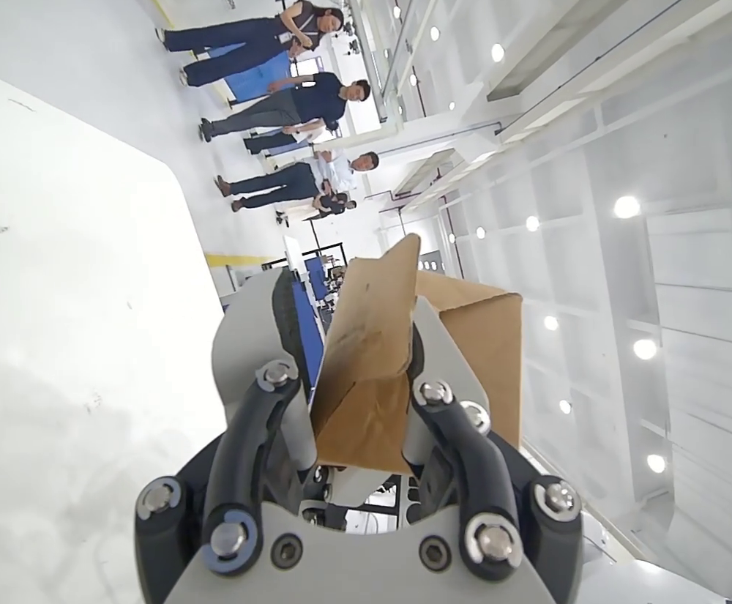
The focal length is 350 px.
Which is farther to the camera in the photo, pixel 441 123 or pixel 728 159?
pixel 441 123

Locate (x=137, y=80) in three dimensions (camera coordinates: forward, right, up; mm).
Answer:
(2172, -1482, 1440)

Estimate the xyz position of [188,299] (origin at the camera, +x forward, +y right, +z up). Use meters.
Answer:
(0.567, -0.293, 0.004)

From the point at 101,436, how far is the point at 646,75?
4056mm

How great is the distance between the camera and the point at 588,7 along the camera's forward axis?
2893 millimetres

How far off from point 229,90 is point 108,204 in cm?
559.8

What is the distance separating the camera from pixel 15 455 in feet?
0.733

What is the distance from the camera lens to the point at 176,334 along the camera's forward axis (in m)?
0.497

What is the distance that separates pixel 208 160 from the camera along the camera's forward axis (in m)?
3.225

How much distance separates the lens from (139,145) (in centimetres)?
198.9

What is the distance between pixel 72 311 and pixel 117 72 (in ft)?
7.853

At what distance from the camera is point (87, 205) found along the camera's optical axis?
378mm

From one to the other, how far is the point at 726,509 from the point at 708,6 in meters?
4.225

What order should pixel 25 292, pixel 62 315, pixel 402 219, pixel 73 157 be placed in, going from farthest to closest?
1. pixel 402 219
2. pixel 73 157
3. pixel 62 315
4. pixel 25 292

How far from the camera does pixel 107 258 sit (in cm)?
39.1

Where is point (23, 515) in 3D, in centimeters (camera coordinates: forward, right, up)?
(21.4, -23.7, -14.6)

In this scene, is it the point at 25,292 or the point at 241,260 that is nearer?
the point at 25,292

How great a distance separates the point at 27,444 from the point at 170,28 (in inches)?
164.49

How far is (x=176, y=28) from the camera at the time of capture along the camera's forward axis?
3308 millimetres

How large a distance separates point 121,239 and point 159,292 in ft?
0.291

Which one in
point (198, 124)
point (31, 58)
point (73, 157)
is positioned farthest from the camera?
point (198, 124)

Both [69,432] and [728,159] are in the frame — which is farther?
[728,159]

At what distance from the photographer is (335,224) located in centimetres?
677.7
